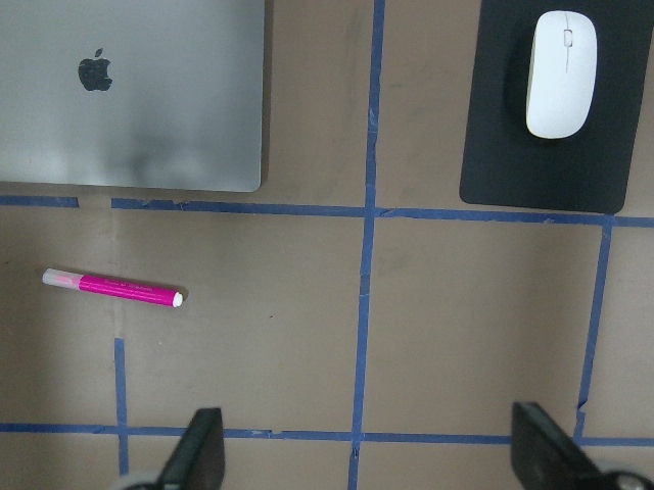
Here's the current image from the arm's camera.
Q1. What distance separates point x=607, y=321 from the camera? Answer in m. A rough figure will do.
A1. Somewhere near 0.49 meters.

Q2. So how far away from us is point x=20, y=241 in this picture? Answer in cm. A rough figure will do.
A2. 46 centimeters from the camera.

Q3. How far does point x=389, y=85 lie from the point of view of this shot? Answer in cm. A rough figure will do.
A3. 44 centimeters, roughly.

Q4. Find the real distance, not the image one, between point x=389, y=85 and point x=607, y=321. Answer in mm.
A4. I'd say 328 millimeters.

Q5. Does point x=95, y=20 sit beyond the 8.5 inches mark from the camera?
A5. Yes

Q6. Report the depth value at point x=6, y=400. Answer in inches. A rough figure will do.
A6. It's about 19 inches away.

